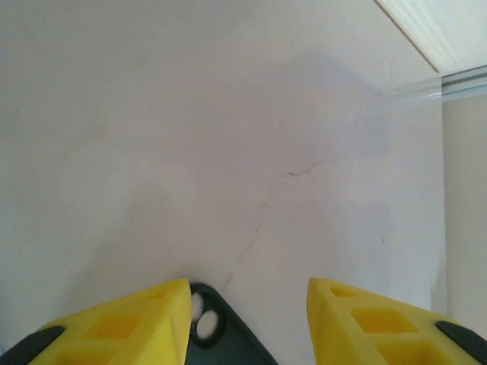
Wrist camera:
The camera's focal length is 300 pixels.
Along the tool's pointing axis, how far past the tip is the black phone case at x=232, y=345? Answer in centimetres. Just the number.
5.5

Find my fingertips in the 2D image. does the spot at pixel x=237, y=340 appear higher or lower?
lower

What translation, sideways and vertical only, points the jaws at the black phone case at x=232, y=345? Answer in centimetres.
0.9 left, 10.2 down

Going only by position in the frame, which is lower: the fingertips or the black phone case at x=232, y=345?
the black phone case at x=232, y=345

